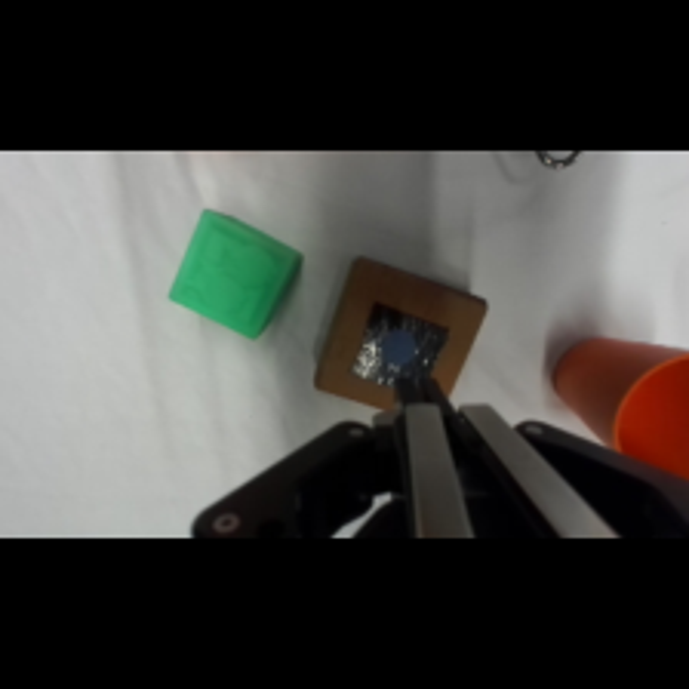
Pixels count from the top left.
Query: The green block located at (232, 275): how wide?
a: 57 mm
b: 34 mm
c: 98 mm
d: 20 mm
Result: a
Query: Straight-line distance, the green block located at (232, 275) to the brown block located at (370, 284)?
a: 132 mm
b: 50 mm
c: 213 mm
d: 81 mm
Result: d
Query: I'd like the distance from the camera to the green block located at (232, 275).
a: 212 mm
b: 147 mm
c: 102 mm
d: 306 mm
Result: a
